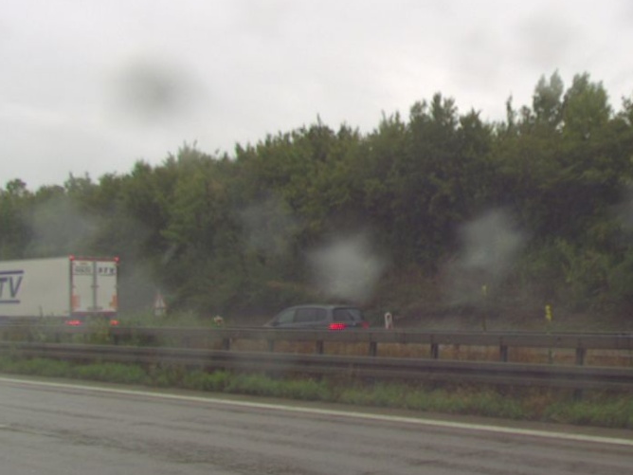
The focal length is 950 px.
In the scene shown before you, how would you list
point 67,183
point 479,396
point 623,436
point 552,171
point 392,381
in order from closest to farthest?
point 623,436
point 479,396
point 392,381
point 552,171
point 67,183

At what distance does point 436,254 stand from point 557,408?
129 feet

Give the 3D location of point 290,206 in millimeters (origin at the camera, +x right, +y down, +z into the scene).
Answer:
(-1594, -1962, 63024)

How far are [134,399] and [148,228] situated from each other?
2140 inches

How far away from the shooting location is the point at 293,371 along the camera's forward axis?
53.3ft

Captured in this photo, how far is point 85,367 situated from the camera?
2219 centimetres

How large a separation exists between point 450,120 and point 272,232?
16.2 m

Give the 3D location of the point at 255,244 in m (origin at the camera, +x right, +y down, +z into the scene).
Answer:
(-3.80, 0.47, 61.82)

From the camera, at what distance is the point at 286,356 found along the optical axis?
17.5 m

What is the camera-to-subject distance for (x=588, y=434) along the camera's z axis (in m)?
11.1

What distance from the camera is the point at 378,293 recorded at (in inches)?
1965

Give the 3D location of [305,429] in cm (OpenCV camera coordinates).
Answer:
(-12, 227, 1153)

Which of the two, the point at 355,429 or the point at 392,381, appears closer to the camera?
the point at 355,429

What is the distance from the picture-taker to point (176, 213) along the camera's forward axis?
2568 inches

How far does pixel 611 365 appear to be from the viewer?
12739 millimetres

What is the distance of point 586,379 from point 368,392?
12.8ft

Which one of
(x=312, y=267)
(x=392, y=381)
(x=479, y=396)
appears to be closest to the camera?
(x=479, y=396)

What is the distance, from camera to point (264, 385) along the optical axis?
16238 mm

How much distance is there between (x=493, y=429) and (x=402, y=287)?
135ft

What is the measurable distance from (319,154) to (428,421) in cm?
5100

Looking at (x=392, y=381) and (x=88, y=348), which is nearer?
(x=392, y=381)

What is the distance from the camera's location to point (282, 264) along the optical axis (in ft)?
185

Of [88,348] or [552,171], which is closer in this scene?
[88,348]
